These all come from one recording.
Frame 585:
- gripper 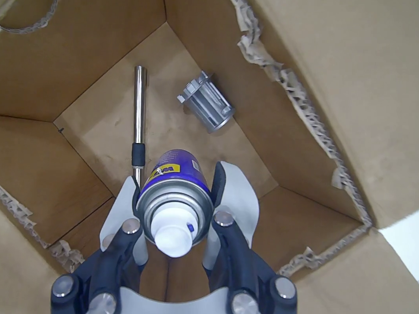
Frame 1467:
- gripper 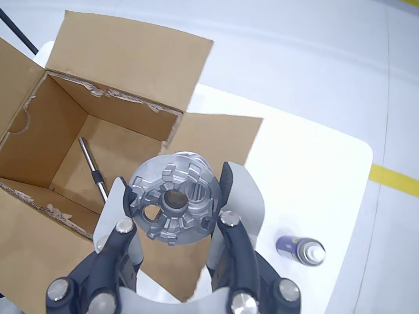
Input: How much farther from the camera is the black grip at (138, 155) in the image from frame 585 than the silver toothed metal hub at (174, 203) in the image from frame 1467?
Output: 0.139 metres.
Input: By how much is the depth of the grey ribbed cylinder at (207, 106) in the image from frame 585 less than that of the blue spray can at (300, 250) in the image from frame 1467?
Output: 0.052 metres.
